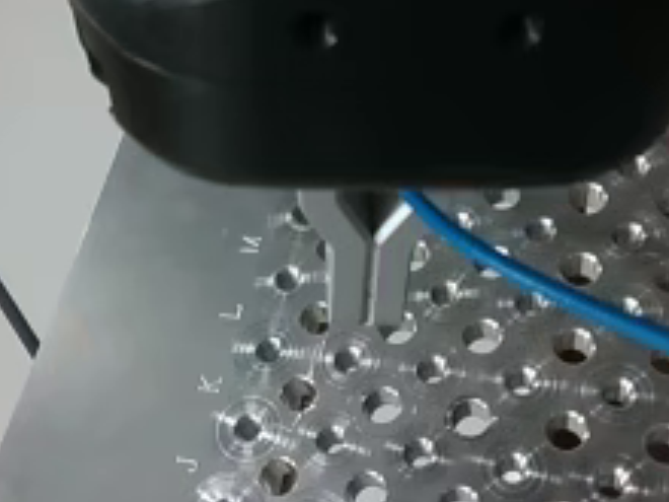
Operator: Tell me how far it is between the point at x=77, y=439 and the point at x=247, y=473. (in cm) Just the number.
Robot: 4.4
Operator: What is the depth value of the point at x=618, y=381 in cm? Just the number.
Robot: 20.6
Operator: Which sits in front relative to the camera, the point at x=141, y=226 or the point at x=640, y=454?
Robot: point at x=640, y=454
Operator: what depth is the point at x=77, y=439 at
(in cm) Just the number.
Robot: 22.2
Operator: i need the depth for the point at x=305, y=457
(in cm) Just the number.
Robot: 20.9
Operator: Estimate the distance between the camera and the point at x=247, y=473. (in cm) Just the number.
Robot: 21.1
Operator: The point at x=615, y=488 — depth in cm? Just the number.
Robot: 19.6
